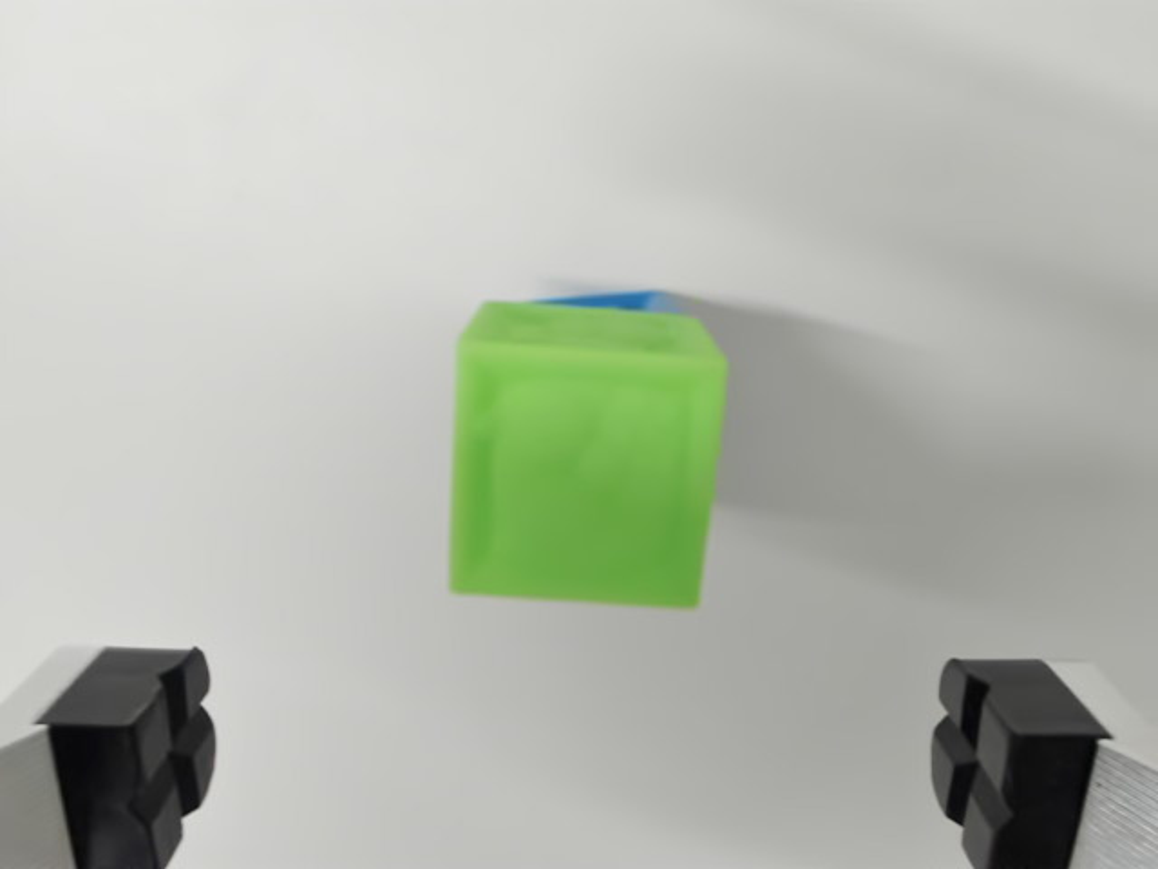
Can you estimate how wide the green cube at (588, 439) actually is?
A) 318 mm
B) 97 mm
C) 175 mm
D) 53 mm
D) 53 mm
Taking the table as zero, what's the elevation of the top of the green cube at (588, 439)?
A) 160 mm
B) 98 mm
B) 98 mm
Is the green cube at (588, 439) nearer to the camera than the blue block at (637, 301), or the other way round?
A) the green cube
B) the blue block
A) the green cube
